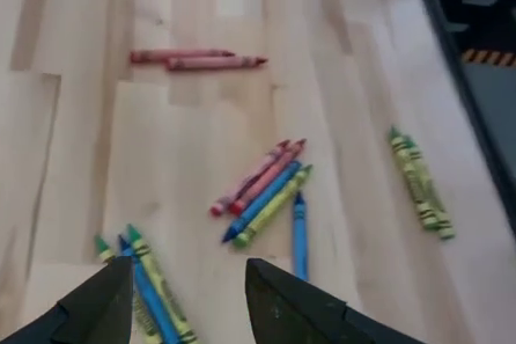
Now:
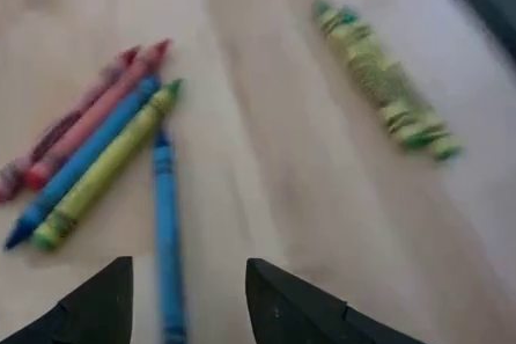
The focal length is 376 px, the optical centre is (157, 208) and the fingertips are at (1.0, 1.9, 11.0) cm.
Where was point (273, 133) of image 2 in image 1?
[356, 206]
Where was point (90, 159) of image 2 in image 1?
[264, 203]
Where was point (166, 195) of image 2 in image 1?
[301, 231]
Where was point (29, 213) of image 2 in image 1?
[234, 225]
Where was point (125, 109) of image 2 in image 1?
[282, 178]
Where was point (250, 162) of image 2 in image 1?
[342, 220]
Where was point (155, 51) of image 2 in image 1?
[298, 145]
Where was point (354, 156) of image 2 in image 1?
[398, 229]
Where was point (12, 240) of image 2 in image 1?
[226, 238]
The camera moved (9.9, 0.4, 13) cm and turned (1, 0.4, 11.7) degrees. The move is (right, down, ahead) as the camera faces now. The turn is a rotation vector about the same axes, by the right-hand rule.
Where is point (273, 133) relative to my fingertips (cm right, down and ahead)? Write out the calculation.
Match in image 1: (356, 206)
Lens distortion: small
Corrected for the turn = (356, 206) rotated by (-1, -0.4, -11.7) degrees = (349, 173)
Parallax in x = 349 - 273 = 76 px
Pixels from centre = 349 - 157 = 192 px
Depth = (focal length * move right - pixels from centre * move ahead) / parallax = (376 * 9.9 - 192 * 13) / 76 = (3722.4 - 2496) / 76 = 1226.4 / 76 = 16.1 cm
Right of the camera = (x - centre x) * depth / focal length = (273 - 157) * 16.1 / 376 = 5.0 cm
Down from the camera = (y - centre y) * depth / focal length = (133 - 208) * 16.1 / 376 = -3.2 cm
Offset = (right, down, depth) - fingertips = (5.0, -3.2, 16.1) - (1.0, 1.9, 11.0) = (4.0, -5.1, 5.1) cm
Between the fingers? no
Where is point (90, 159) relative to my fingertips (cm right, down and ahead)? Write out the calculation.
Match in image 1: (264, 203)
Lens distortion: small
Corrected for the turn = (264, 203) rotated by (-1, -0.4, -11.7) degrees = (259, 188)
Parallax in x = 259 - 90 = 169 px
Pixels from centre = 259 - 157 = 102 px
Depth = (focal length * move right - pixels from centre * move ahead) / parallax = (376 * 9.9 - 102 * 13) / 169 = (3722.4 - 1326) / 169 = 2396.4 / 169 = 14.2 cm
Right of the camera = (x - centre x) * depth / focal length = (90 - 157) * 14.2 / 376 = -2.5 cm
Down from the camera = (y - centre y) * depth / focal length = (159 - 208) * 14.2 / 376 = -1.9 cm
Offset = (right, down, depth) - fingertips = (-2.5, -1.9, 14.2) - (1.0, 1.9, 11.0) = (-3.5, -3.8, 3.2) cm
Between the fingers? no
